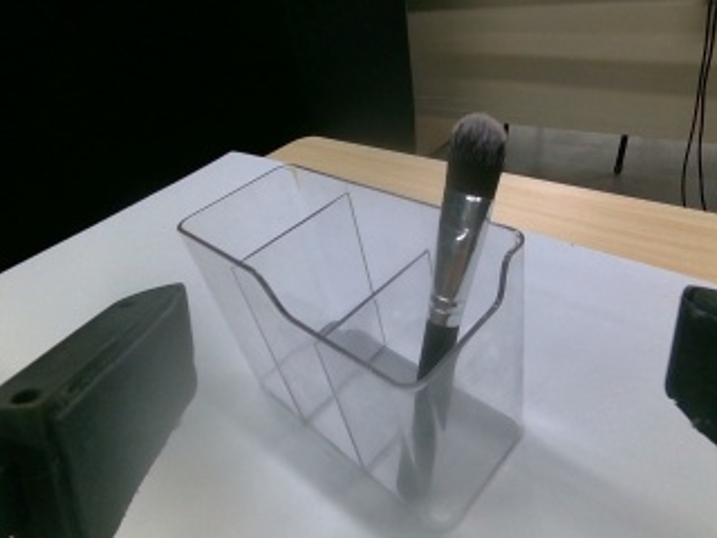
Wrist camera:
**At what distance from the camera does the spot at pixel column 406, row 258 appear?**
198 mm

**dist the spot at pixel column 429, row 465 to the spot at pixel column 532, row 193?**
292 mm

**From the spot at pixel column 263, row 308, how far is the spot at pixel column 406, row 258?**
61 mm

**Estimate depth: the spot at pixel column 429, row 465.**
154 mm

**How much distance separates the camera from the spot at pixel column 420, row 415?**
136 mm

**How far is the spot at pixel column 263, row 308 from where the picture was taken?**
174 mm

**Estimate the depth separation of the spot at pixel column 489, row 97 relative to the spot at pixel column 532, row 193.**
1077 mm

